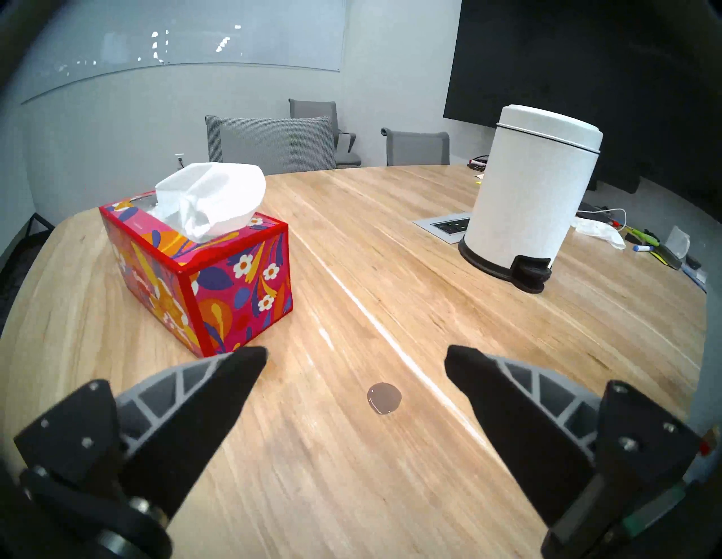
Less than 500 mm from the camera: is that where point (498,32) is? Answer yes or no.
No.
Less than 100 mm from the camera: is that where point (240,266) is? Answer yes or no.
No.
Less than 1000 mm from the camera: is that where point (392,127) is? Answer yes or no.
No.
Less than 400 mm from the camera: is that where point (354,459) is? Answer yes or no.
Yes.
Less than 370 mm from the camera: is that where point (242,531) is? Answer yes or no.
Yes.
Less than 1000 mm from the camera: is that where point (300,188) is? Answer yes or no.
Yes.
